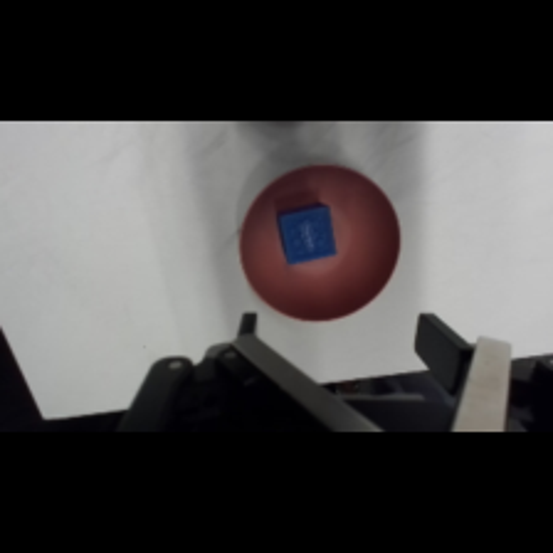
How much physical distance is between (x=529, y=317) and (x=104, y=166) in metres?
0.59

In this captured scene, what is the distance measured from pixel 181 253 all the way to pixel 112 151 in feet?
0.46

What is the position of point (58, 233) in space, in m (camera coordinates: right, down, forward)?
(-0.278, -0.060, 0.378)

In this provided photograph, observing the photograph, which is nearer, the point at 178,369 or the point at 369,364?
the point at 178,369

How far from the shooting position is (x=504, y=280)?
1.299 feet

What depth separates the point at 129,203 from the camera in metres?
0.37

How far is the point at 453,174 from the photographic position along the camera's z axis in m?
0.35

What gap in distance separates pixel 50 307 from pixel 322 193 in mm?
394

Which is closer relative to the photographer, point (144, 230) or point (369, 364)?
point (144, 230)

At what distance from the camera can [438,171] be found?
0.35 m

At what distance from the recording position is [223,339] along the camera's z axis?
42.4 centimetres

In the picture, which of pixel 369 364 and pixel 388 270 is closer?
pixel 388 270

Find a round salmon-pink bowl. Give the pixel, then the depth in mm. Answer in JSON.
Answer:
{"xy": [361, 275], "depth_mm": 367}

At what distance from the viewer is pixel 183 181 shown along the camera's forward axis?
0.36 m

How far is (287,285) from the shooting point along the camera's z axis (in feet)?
1.25

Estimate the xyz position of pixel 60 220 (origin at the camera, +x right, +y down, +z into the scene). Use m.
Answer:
(-0.271, -0.074, 0.373)

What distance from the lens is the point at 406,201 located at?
36.5cm

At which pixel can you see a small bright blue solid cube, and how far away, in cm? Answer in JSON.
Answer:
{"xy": [307, 233], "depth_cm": 34.9}

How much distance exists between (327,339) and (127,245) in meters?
0.30
